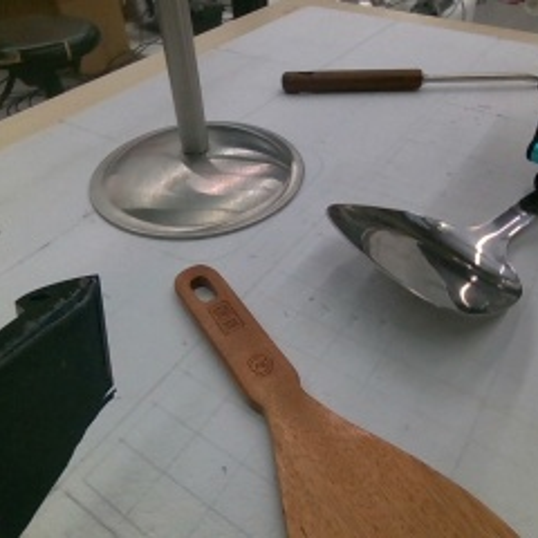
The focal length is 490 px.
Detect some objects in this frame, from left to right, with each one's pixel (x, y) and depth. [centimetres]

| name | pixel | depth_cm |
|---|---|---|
| metal stand | [196, 178] | 33.0 |
| brown handled utensil | [337, 478] | 17.9 |

